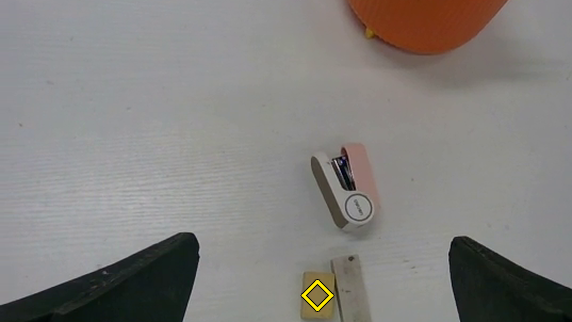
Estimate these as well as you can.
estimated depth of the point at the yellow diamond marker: 11.5 inches
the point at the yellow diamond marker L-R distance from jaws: left by 0.3 inches
